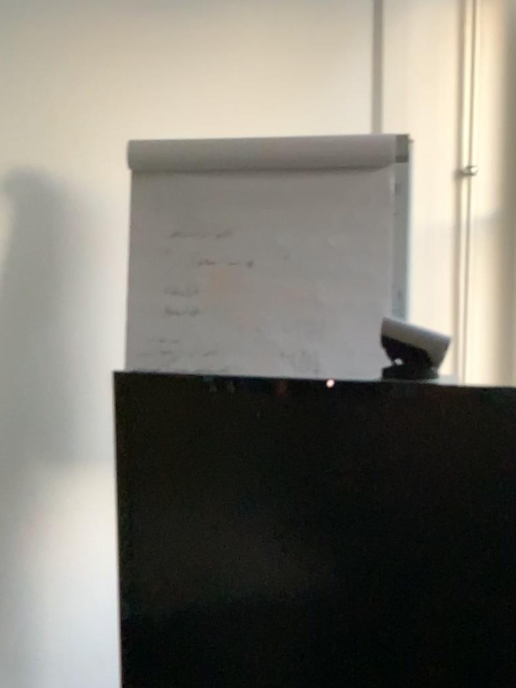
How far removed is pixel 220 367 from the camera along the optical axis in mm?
2723

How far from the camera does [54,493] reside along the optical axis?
3.03 metres

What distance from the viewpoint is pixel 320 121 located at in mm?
3330

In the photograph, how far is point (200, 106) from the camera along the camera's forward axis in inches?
124

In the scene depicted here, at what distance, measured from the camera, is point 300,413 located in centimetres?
217

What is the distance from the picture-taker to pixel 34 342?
2.98 meters

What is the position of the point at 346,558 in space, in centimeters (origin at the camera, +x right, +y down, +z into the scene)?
(18, 43, 216)

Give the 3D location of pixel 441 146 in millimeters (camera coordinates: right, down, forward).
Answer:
(592, -634, 3528)

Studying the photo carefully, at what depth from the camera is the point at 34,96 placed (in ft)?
9.66

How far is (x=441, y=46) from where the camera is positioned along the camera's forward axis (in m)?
3.50

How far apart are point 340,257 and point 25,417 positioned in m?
0.99

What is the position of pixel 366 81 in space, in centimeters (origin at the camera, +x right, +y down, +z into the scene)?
(33, -81, 339)

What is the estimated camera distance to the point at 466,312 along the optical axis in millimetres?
3629
